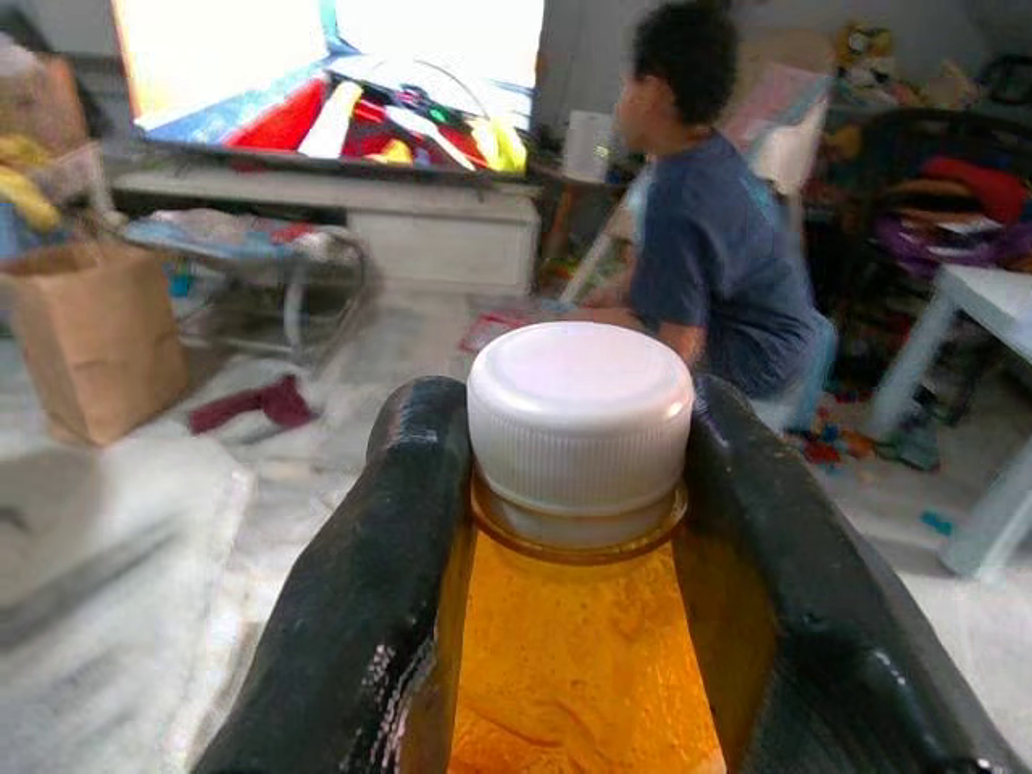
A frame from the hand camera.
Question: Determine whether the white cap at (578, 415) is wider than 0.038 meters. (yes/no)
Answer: No.

